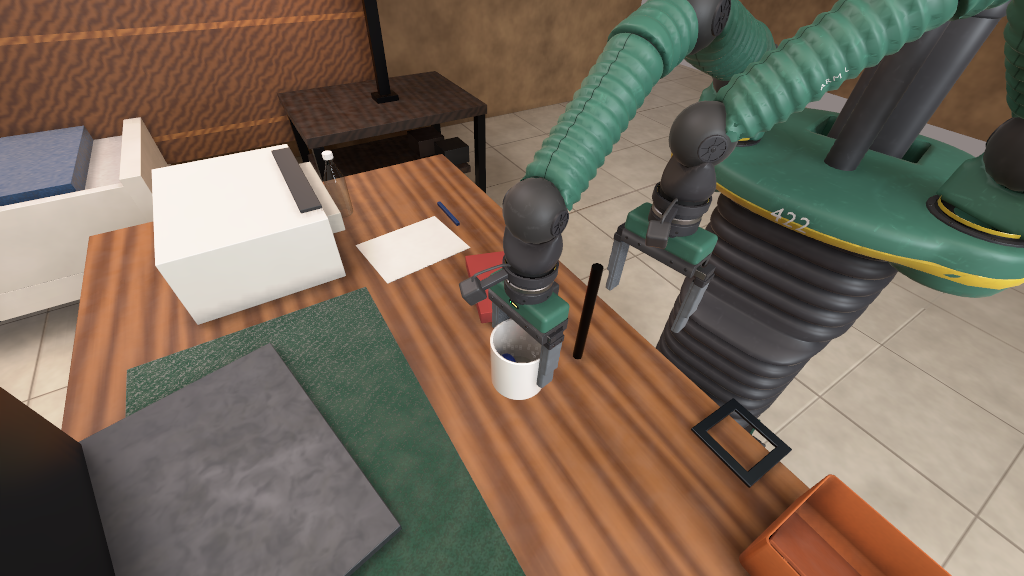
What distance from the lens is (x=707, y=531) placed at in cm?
68.2

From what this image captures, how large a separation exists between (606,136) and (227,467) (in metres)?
0.79

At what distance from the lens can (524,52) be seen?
12.116 ft

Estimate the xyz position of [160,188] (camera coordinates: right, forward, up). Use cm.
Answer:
(-88.2, 104.8, 25.0)

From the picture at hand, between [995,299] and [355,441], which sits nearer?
[355,441]

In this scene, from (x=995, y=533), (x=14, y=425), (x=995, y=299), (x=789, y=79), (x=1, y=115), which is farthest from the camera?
(x=995, y=299)

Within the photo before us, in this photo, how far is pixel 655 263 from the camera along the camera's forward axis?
7.863ft

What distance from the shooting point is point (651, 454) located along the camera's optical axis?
0.77 m

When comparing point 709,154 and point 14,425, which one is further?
point 14,425

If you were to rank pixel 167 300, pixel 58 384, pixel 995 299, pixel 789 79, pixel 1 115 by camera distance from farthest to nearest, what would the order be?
pixel 995 299, pixel 1 115, pixel 58 384, pixel 167 300, pixel 789 79

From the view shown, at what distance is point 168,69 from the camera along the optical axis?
2009mm

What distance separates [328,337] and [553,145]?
726 millimetres

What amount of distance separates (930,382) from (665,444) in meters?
1.89

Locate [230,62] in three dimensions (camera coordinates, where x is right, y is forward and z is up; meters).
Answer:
(-1.426, 2.118, 1.142)

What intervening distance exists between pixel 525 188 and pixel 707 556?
64.0cm

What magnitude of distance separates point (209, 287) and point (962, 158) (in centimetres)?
151.4

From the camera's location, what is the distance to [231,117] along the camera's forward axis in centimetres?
225.7

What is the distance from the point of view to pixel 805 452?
62.66 inches

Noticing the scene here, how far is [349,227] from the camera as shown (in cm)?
126.1

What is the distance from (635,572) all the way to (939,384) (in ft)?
6.84

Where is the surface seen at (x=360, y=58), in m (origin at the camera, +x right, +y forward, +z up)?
(-0.878, 2.422, 1.330)

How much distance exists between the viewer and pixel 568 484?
729 mm

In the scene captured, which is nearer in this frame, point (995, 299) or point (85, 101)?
point (85, 101)
